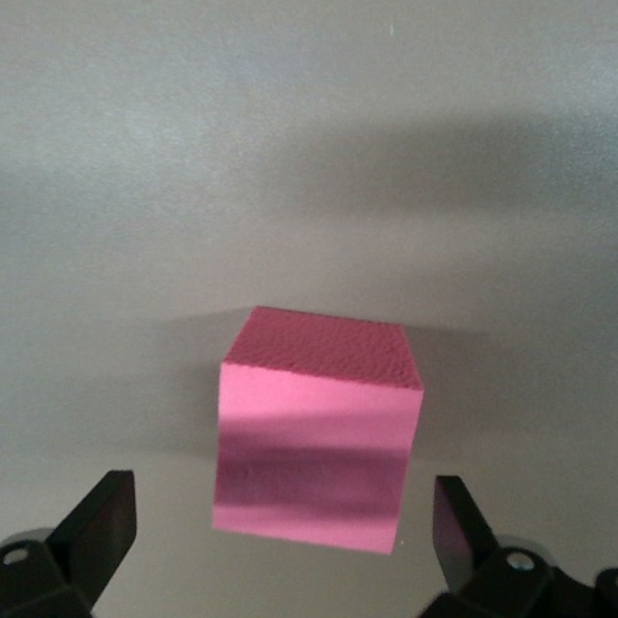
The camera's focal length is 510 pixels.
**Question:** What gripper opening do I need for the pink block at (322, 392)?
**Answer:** Something like 58 millimetres.

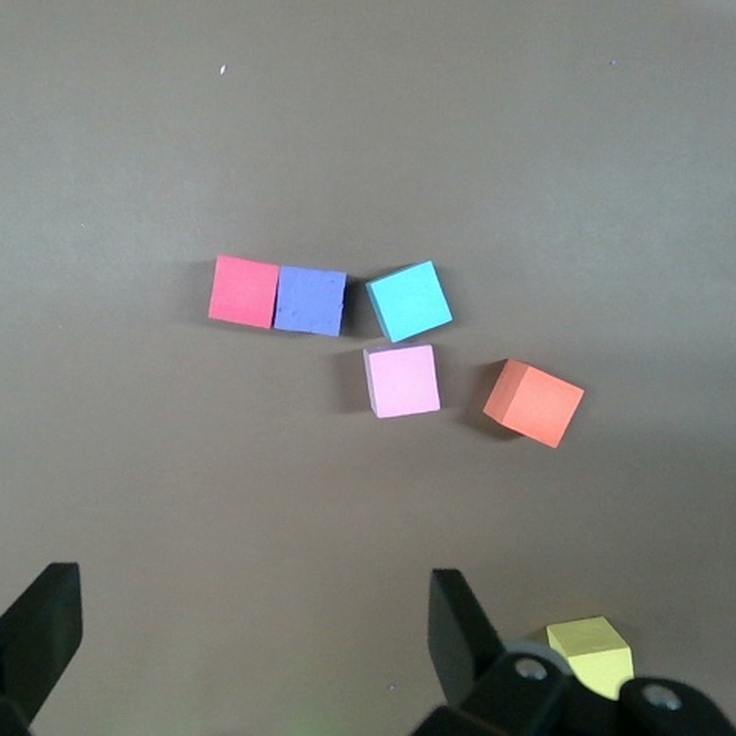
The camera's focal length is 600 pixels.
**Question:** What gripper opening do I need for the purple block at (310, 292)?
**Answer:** Something like 60 millimetres.

